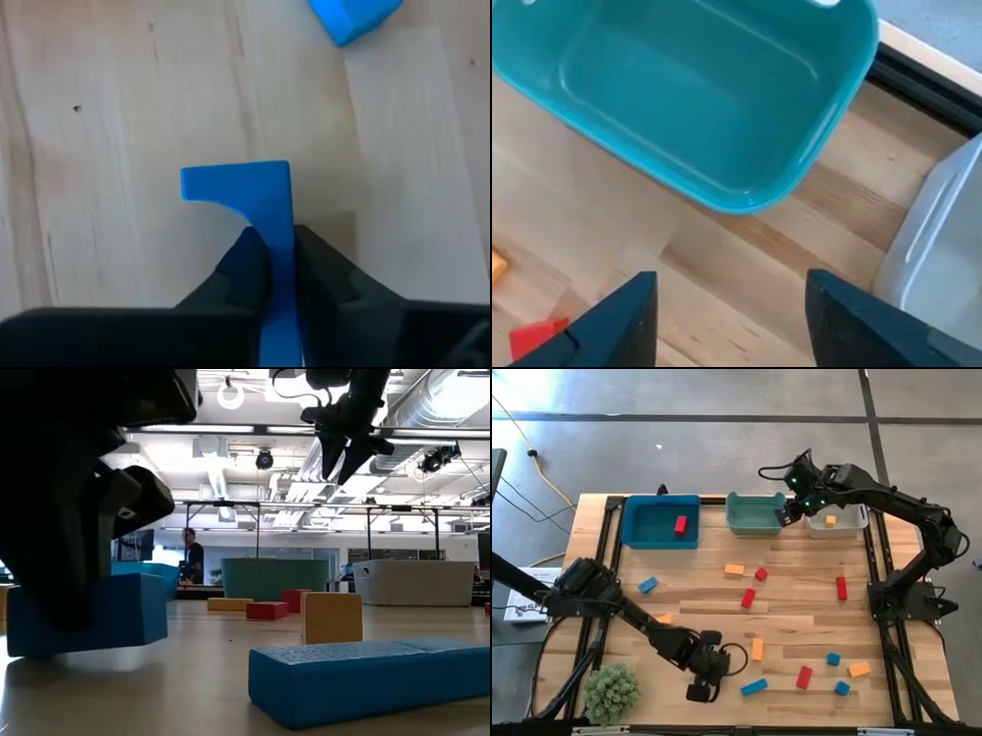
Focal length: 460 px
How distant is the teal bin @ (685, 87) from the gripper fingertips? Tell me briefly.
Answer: About 0.252 meters.
